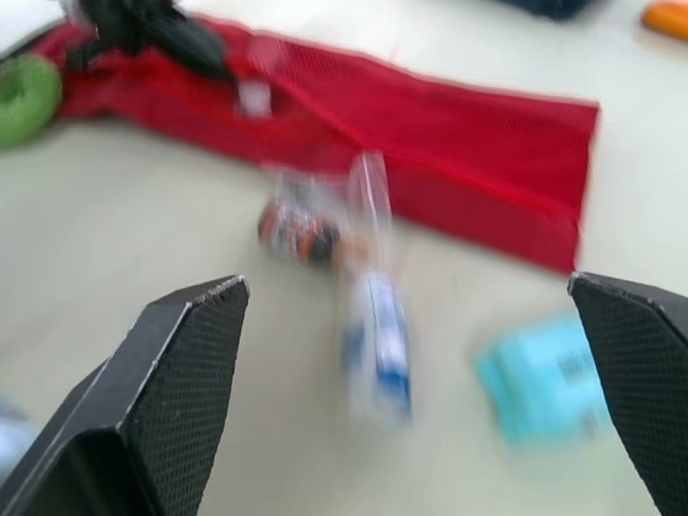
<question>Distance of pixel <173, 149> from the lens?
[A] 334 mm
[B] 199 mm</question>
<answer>[A] 334 mm</answer>
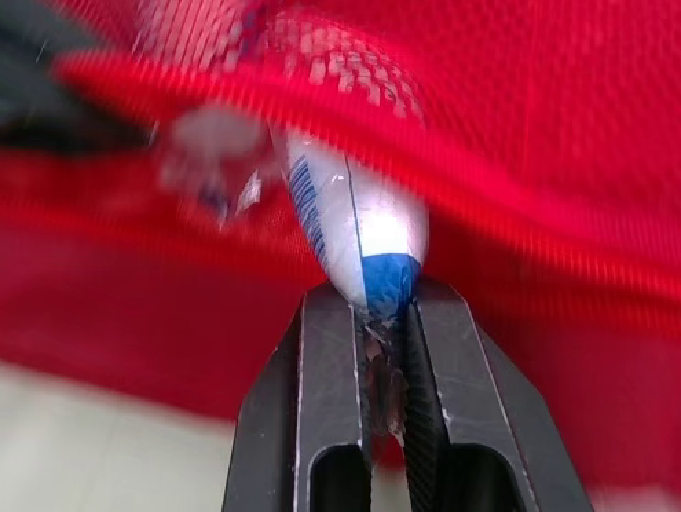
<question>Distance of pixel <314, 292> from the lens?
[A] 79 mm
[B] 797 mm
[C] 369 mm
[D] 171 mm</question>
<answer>[A] 79 mm</answer>
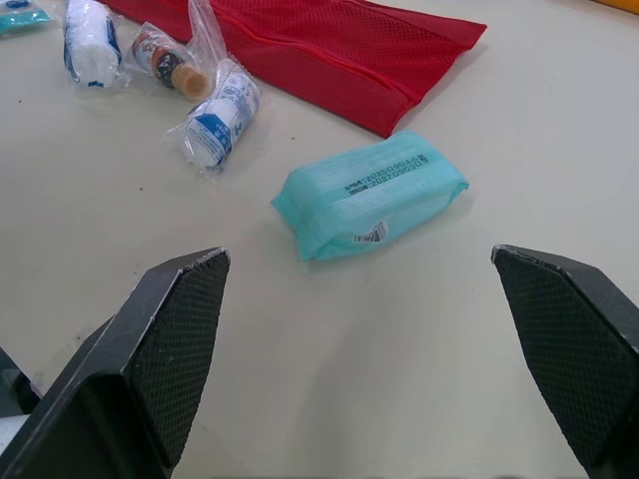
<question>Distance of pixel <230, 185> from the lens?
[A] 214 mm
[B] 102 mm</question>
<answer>[A] 214 mm</answer>
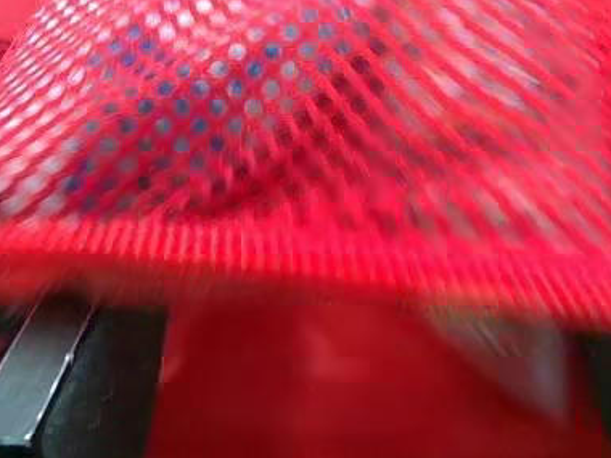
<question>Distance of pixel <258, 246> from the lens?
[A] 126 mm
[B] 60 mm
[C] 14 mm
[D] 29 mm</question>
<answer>[B] 60 mm</answer>
